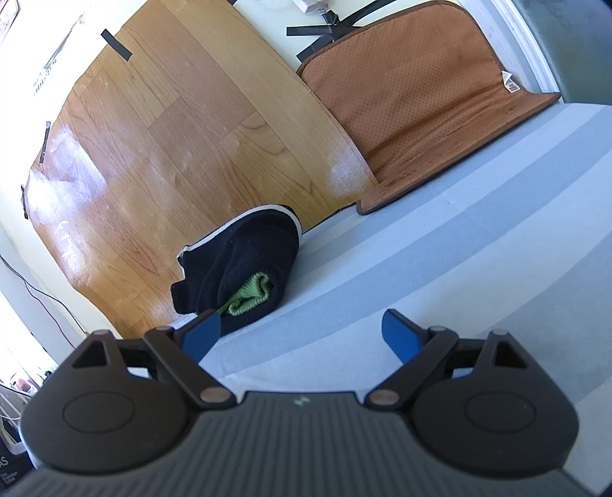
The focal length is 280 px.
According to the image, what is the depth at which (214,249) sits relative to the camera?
0.353 metres

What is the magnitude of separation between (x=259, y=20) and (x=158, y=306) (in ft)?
2.090

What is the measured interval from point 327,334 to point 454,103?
0.407 meters

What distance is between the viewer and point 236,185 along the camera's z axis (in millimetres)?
483

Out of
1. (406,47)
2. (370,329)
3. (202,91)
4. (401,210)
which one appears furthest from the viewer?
(202,91)

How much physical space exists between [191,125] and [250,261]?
312mm

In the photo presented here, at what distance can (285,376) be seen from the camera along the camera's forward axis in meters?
0.186

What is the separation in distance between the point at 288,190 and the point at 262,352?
1.011ft

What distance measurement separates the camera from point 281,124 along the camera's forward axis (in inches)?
16.91

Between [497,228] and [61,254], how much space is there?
866 millimetres

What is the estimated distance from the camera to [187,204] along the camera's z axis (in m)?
0.503

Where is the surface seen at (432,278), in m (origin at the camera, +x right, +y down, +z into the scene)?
(0.085, 0.019, 0.170)

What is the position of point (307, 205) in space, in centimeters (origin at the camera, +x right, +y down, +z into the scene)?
(1.0, -7.4, 48.1)

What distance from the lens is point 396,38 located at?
1.127 feet

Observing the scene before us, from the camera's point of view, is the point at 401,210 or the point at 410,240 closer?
the point at 410,240

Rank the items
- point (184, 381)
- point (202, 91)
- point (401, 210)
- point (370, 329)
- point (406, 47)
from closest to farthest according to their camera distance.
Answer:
point (184, 381) → point (370, 329) → point (401, 210) → point (406, 47) → point (202, 91)

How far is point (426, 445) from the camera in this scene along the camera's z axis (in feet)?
0.132

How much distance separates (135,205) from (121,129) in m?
0.161

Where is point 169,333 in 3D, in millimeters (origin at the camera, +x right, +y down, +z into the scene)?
(-47, 30, 91)

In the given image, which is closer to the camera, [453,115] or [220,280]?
[220,280]

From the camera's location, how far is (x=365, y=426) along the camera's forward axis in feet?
0.155

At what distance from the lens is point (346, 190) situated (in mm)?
444

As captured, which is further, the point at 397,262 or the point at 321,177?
the point at 321,177
